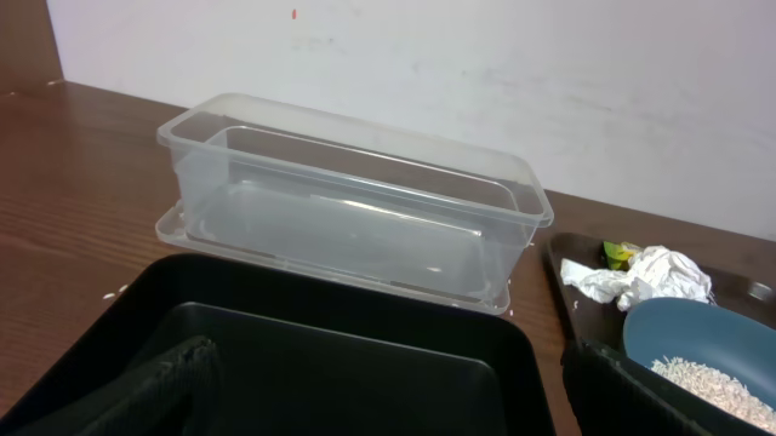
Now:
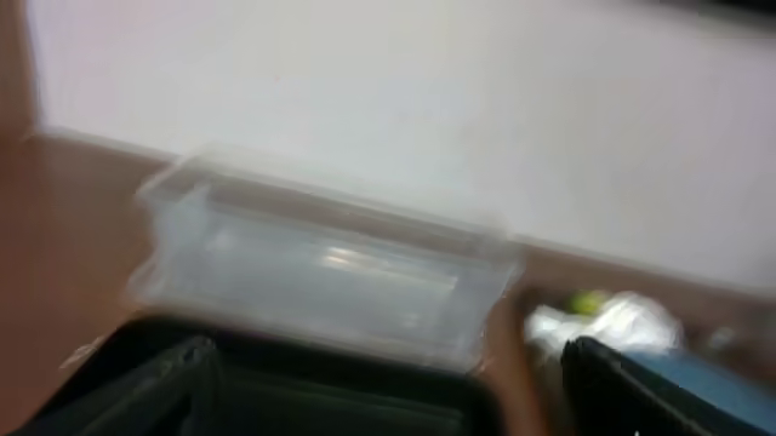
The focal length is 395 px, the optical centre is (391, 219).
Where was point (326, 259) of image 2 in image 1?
[348, 208]
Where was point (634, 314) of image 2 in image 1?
[670, 262]
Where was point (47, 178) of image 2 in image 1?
[69, 129]
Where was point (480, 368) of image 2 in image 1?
[509, 313]
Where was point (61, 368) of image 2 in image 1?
[96, 311]
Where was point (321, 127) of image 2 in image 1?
[340, 71]
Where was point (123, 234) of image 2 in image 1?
[146, 183]
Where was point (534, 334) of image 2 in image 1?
[566, 281]
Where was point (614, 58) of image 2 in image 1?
out of view
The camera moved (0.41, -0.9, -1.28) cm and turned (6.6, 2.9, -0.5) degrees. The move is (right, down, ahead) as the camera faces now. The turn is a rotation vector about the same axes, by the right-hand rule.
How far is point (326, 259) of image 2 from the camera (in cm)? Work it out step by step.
Match in image 1: (348, 208)
Lens distortion: small
With the camera's turn undone = (348, 208) rotated by (-6.6, -2.9, 0.5) degrees = (327, 253)
Shift in y = 253 - 259 = -6 px, too small to triangulate
Depth ≈ 46.4 cm
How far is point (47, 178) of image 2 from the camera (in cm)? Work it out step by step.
Match in image 1: (69, 129)
Lens distortion: small
With the camera's turn undone = (69, 129) rotated by (-6.6, -2.9, 0.5) degrees = (42, 170)
Shift in y = 170 - 178 = -8 px, too small to triangulate
Depth ≈ 49.1 cm
